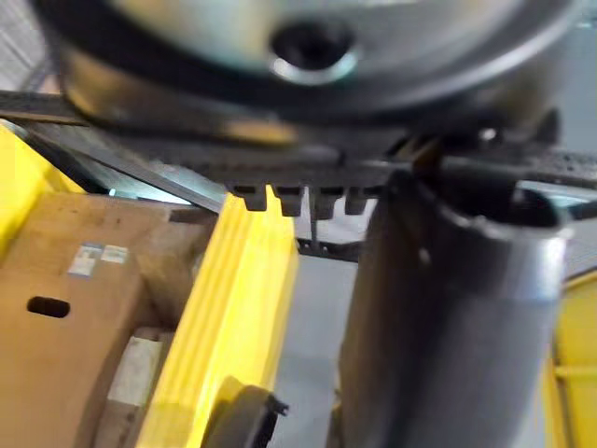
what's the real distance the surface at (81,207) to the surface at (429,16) About 680mm.
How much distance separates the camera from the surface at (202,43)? About 44mm.
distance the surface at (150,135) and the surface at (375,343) About 63mm.
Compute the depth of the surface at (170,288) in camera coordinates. About 484mm.
